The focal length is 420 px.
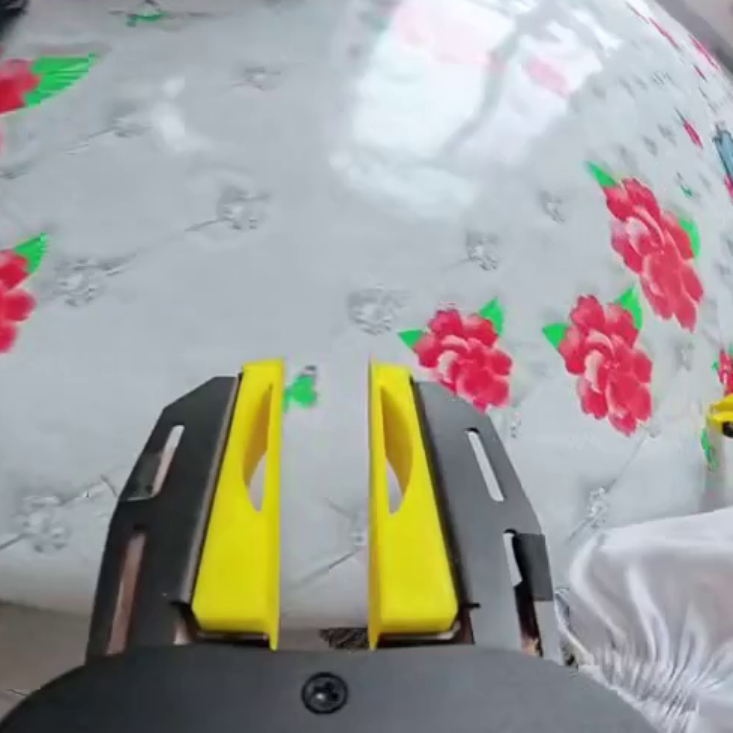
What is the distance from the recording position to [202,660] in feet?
0.155

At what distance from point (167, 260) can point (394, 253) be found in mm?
162

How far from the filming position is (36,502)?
0.190 meters

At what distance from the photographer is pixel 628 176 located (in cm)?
46.9

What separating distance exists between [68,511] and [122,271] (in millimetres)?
152

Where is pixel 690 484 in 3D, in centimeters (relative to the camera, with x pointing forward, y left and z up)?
(37.2, -35.4, -12.6)

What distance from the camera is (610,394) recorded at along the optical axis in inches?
13.85

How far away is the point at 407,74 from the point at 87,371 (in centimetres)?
40.0

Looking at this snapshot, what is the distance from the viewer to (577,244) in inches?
15.09

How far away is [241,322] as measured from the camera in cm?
25.8

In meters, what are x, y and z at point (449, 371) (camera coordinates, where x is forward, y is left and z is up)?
(0.299, -0.060, -0.004)

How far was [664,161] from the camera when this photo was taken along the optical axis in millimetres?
540

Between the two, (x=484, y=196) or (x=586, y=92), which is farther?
(x=586, y=92)

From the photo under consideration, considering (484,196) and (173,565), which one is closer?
(173,565)

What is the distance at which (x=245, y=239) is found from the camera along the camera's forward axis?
0.272 metres

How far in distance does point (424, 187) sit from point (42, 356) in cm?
31.2

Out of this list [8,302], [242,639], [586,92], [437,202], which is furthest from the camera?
[586,92]

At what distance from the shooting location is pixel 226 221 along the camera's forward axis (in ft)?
0.888

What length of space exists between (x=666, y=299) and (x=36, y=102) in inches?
26.14

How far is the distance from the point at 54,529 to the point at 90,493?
32 millimetres

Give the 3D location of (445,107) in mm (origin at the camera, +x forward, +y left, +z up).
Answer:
(376, -82, 259)

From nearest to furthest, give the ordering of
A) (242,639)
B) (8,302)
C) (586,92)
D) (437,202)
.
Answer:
(242,639) → (8,302) → (437,202) → (586,92)
